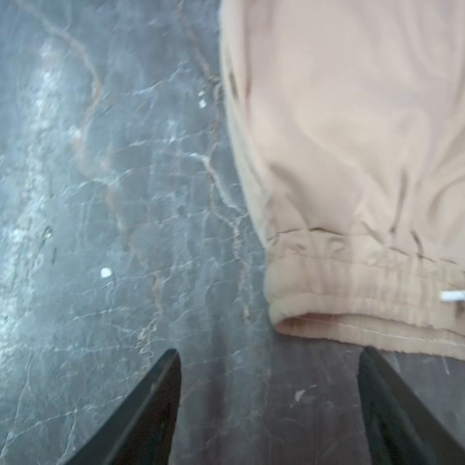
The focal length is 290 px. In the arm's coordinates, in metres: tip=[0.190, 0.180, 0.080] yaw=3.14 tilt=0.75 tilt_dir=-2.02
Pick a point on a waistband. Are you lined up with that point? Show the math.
Waistband: pixel (370, 296)
Where the gripper would land if it went straight down: (215, 325)
Offset right in the image ≈ 0.088 m
Offset up in the image ≈ 0.013 m
Image right, in the arm's axes = (cos(yaw), sin(yaw)) = (cos(3.14), sin(3.14)) = (-1.000, 0.002)
Image up, in the arm's axes = (-sin(yaw), cos(yaw)) = (-0.002, -1.000)
Move = offset right × image right + offset up × image up = 0.088 × (-1.000, 0.002) + 0.013 × (-0.002, -1.000) = (-0.088, -0.013) m
Goal = tip + move = (0.190, 0.180) + (-0.088, -0.013) = (0.102, 0.167) m
Distance to move = √((-0.088)² + (-0.013)²) = 0.089 m
Lined up (within 0.02 m)? 0.089 ≥ 0.02, so no
